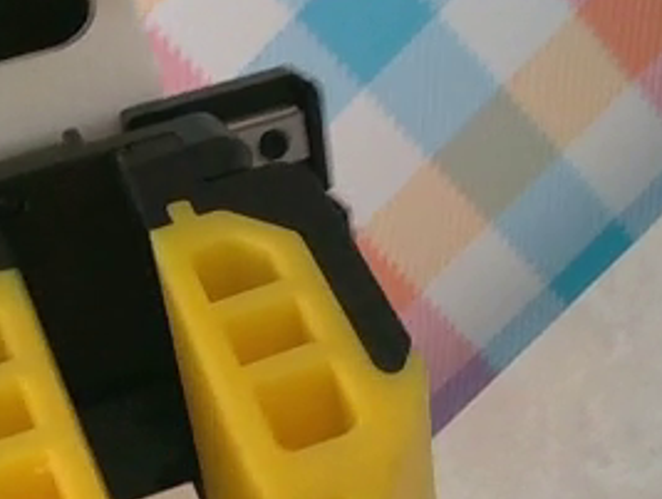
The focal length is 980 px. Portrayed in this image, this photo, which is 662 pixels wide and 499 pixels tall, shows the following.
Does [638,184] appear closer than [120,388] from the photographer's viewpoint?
No

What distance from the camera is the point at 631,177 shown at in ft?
3.090

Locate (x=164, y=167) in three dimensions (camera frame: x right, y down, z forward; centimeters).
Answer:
(-2.5, -1.2, 14.7)

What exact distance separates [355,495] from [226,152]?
6.2 cm

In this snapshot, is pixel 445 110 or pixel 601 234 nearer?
pixel 445 110

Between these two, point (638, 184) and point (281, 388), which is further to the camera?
point (638, 184)

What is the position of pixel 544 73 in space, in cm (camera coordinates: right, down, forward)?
(18.0, -15.2, 88.4)

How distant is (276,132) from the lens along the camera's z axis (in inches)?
6.93

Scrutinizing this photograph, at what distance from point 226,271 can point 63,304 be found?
0.115 feet

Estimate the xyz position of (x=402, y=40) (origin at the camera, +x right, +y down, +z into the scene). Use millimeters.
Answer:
(57, -174, 835)

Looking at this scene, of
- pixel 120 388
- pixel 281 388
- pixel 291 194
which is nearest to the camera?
pixel 281 388

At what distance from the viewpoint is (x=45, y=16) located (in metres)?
0.140

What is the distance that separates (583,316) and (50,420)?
0.783 m

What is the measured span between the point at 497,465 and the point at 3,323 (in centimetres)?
72.0

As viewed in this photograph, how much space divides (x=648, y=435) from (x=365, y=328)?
64.8 centimetres

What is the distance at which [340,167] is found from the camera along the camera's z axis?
2.791ft

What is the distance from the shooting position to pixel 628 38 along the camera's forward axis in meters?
0.900

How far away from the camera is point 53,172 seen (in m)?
0.147

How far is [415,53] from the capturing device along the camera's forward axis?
2.761ft

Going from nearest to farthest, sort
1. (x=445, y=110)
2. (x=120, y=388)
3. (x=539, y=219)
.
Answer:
(x=120, y=388)
(x=445, y=110)
(x=539, y=219)

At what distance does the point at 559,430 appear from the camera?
30.87 inches

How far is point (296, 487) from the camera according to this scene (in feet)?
0.358

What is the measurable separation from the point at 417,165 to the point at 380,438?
2.508 ft
